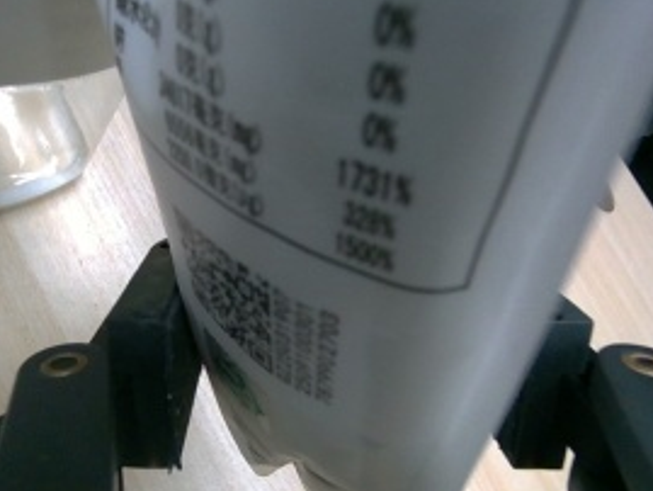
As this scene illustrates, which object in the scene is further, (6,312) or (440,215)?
(6,312)

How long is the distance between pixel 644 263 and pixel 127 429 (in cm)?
44.1

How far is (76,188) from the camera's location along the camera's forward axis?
17.0 centimetres

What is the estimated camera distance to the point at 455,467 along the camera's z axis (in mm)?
72

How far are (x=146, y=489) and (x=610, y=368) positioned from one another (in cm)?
13.0

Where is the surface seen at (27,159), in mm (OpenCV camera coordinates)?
(-98, -28, 163)

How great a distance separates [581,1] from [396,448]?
5.3 cm

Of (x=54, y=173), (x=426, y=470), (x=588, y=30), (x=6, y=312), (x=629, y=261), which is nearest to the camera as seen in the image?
(x=588, y=30)

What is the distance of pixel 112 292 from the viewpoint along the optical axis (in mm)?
164

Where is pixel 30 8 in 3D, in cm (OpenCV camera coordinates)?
(-5.0, -4.0, 8.5)

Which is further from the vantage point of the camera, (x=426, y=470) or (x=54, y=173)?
(x=54, y=173)

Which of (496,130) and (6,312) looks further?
(6,312)

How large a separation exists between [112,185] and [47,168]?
0.072 ft

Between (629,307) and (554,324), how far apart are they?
349mm

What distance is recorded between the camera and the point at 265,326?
2.42 inches

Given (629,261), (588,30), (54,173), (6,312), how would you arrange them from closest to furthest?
(588,30)
(6,312)
(54,173)
(629,261)

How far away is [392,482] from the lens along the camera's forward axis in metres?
0.07

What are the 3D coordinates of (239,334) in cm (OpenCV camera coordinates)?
(-1.1, 1.1, 6.6)

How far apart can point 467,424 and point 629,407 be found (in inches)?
0.72

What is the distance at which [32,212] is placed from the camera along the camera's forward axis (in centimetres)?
15.8

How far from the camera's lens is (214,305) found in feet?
0.22

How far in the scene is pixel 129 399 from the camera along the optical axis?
0.07 m

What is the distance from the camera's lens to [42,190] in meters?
0.16
